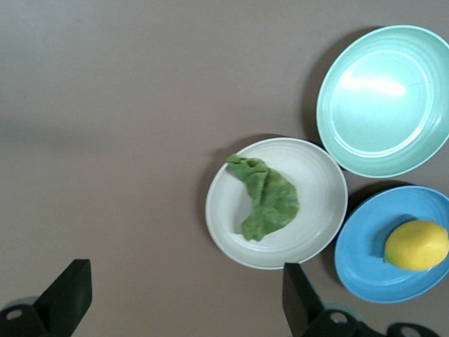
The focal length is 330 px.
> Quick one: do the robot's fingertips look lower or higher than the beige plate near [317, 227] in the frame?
lower
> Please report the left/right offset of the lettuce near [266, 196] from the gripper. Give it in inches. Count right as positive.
+3.6
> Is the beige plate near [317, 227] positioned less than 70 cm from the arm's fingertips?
yes
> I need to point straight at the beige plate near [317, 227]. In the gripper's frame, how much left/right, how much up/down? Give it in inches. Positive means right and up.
(+6.6, -2.8)
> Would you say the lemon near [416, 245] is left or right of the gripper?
right
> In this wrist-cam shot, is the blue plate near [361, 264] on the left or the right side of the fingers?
right
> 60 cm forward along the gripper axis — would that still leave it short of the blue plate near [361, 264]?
no
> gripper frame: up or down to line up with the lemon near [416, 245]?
down
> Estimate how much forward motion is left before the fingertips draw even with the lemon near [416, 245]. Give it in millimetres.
278
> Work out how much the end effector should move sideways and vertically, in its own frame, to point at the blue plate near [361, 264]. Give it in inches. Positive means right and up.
(+9.8, -5.5)
